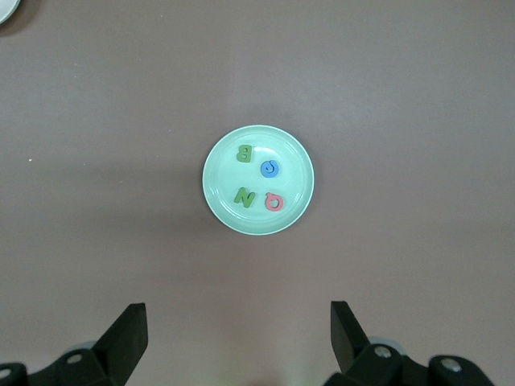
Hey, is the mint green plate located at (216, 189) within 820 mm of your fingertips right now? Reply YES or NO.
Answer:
YES
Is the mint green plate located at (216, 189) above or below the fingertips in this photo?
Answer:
above
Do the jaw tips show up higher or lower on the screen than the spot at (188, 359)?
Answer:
higher
